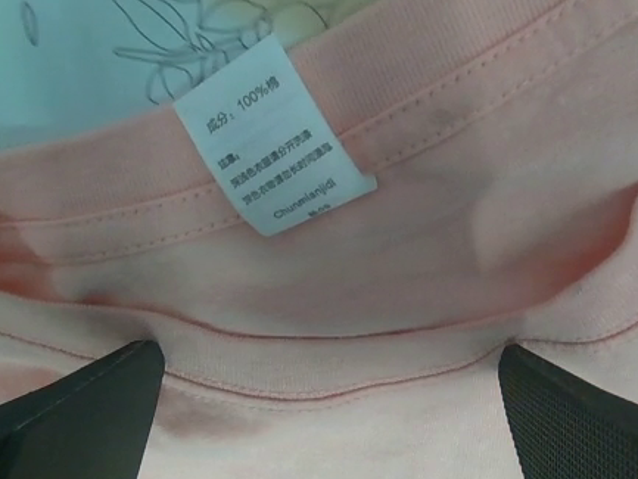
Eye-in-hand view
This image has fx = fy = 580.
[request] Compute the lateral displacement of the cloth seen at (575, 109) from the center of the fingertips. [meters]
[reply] Best guess: 0.050 m to the right.
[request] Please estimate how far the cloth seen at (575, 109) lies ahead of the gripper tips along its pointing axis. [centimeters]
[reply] That'd be 1.8 cm.
